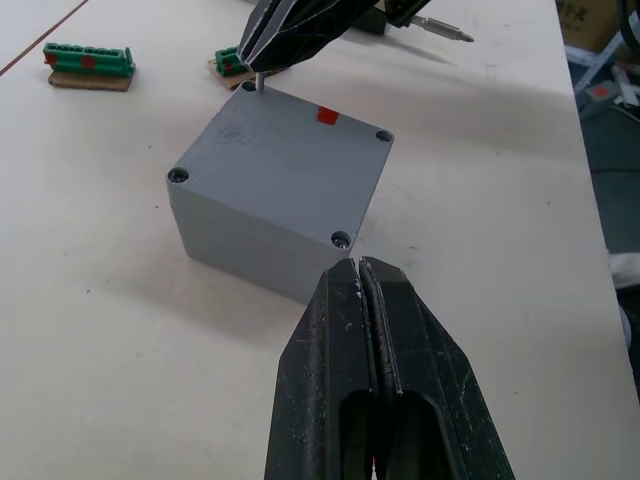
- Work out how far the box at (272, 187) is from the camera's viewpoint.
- approximately 148 mm
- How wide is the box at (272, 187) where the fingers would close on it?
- approximately 73 mm
